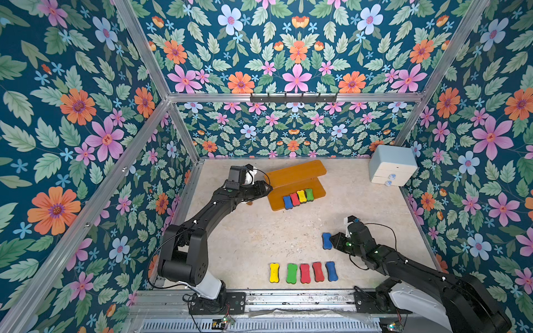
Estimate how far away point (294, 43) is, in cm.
78.8
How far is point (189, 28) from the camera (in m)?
0.75
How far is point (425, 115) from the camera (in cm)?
97.1
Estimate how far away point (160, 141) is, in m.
0.94
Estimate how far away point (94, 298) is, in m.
0.62
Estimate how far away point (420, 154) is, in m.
1.01
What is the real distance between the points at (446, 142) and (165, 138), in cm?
125.4
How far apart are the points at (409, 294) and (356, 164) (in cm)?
76.1
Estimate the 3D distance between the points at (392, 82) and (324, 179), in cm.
55.9
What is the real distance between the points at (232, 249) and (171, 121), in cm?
70.0
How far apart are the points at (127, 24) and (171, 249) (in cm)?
80.8
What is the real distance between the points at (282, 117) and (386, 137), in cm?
60.9
